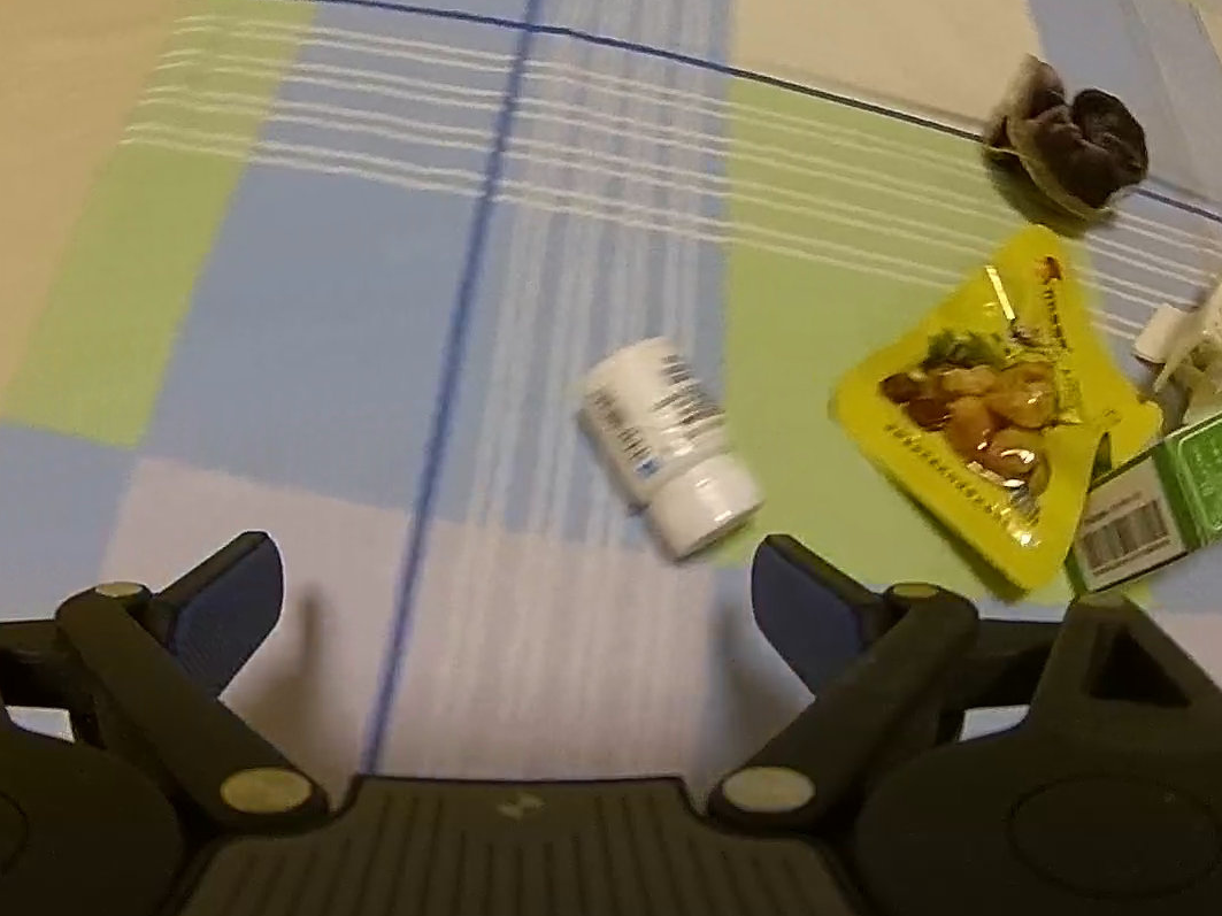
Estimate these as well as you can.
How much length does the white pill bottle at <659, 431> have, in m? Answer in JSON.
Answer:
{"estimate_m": 0.049}
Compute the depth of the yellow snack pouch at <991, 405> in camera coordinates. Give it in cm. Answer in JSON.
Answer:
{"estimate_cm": 21.0}
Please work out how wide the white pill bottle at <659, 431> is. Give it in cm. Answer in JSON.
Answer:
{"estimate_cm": 2.9}
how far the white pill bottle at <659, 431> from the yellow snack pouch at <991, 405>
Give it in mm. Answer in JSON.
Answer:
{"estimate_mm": 100}
